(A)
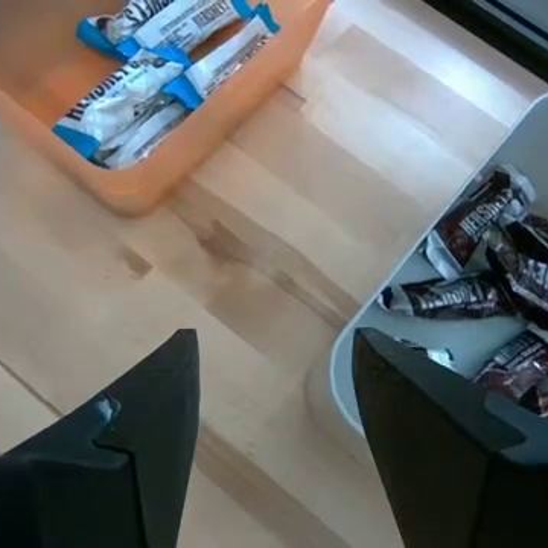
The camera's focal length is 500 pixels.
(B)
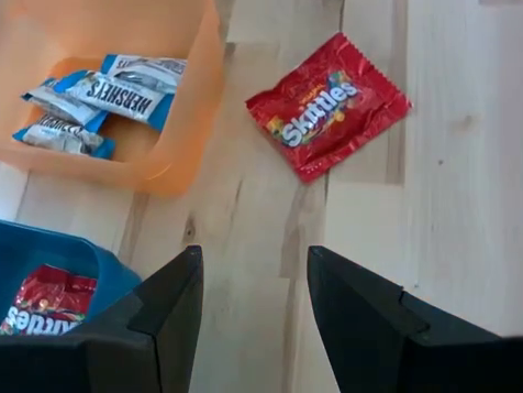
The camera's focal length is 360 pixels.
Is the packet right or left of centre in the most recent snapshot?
left

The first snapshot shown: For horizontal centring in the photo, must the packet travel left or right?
left

